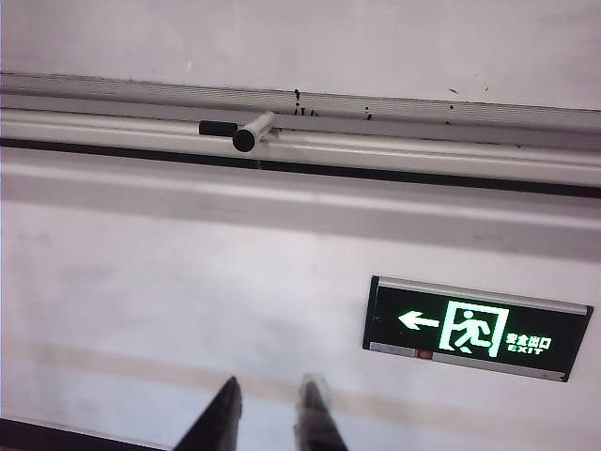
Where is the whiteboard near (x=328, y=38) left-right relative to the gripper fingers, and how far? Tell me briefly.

From here, 2.1 cm to the right.

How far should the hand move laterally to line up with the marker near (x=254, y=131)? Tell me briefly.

Best guess: 3.0 cm to the left.

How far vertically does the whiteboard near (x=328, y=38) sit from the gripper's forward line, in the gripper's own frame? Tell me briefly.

Offset is 2.6 cm up.

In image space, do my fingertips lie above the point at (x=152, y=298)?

Nope.

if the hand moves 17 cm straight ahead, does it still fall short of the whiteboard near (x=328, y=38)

Yep

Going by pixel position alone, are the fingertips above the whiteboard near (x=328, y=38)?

Nope.

